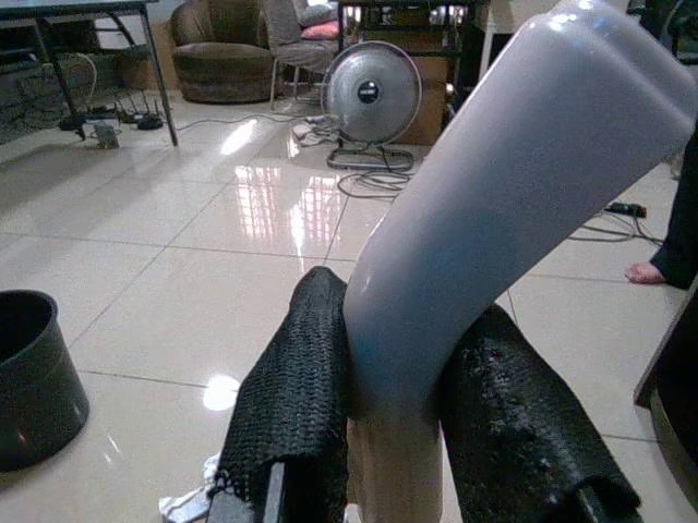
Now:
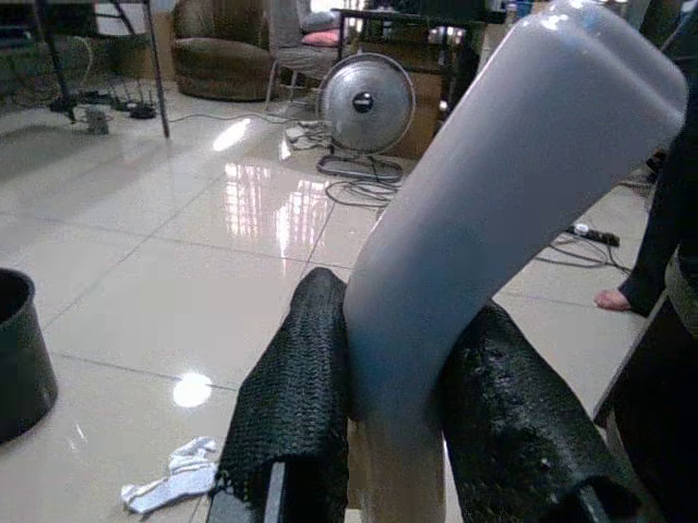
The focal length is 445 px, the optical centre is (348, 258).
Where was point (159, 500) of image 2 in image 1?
[197, 510]
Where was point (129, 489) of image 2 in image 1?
[166, 502]
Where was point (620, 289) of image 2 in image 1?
[651, 261]
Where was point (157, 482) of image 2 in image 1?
[193, 492]
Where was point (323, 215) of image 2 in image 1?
[337, 210]
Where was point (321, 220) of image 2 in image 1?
[335, 215]
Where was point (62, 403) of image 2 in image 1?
[95, 419]
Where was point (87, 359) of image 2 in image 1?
[115, 373]
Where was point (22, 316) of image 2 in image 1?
[47, 336]
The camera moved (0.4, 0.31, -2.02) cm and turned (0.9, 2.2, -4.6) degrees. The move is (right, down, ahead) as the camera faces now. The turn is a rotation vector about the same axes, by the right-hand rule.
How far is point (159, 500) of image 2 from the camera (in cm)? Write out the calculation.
Same point in image 1: (197, 510)
Lens distortion: small
With the camera's turn undone = (197, 510) rotated by (-0.9, -2.2, 4.6) degrees = (156, 509)
Shift in y = 509 - 500 = 9 px, too small to triangulate
Estimated depth ≈ 67.2 cm
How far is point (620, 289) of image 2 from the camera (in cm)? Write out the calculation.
Same point in image 1: (651, 261)
Lens distortion: small
With the camera's turn undone = (651, 261) rotated by (-0.9, -2.2, 4.6) degrees = (625, 291)
Shift in x = 625 - 620 = 5 px, too small to triangulate
Estimated depth ≈ 126.1 cm
